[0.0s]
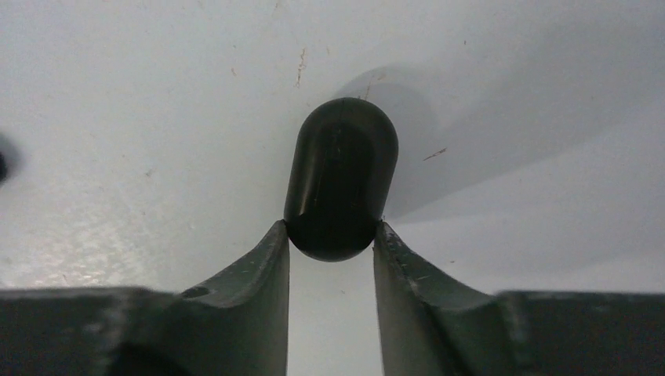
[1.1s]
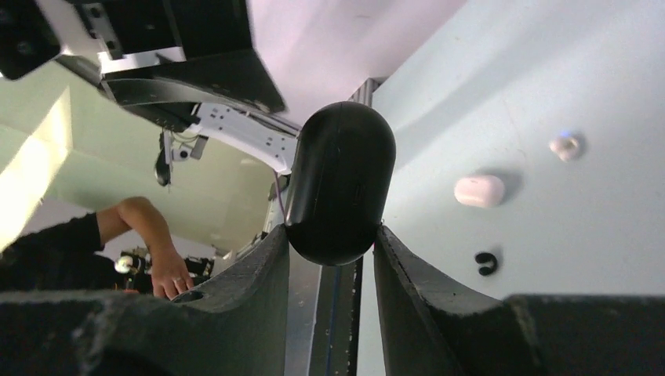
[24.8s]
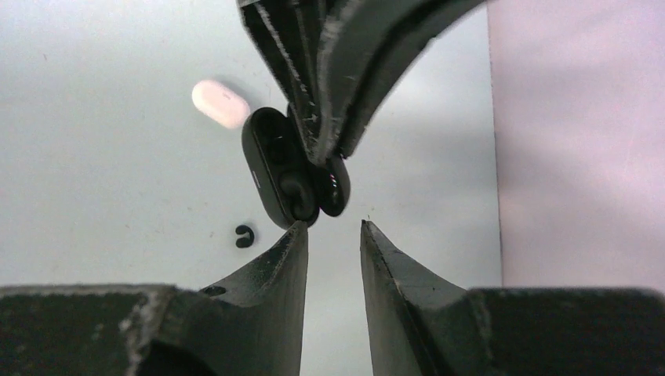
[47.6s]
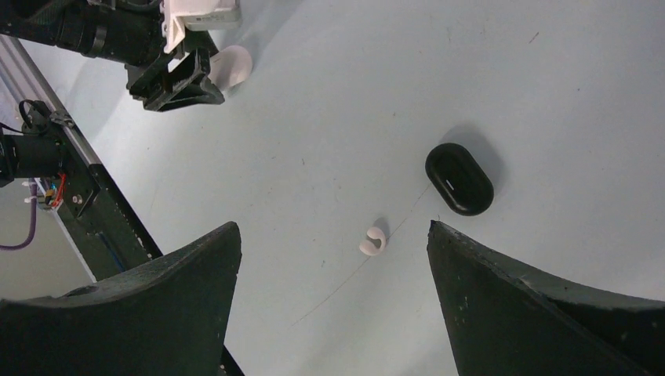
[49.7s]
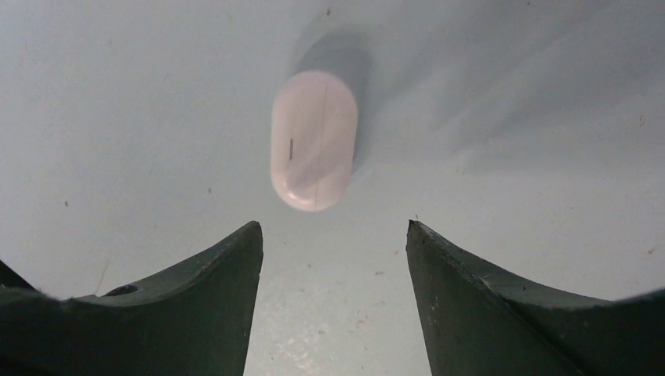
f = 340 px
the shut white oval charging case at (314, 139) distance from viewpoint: 0.169 metres.
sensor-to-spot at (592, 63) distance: 0.145 metres.
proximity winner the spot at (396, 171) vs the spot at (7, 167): The spot at (396, 171).
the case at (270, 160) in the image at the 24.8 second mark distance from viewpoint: 0.170 metres.
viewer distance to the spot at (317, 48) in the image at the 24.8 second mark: 0.127 metres.
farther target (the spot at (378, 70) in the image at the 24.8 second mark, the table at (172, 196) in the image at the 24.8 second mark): The table at (172, 196) in the image at the 24.8 second mark.
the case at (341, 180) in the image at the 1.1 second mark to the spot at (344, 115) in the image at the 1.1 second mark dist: 0.024 metres.
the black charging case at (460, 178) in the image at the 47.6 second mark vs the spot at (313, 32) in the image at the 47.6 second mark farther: The spot at (313, 32) in the image at the 47.6 second mark.
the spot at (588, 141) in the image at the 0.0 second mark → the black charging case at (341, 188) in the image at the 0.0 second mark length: 0.111 metres.
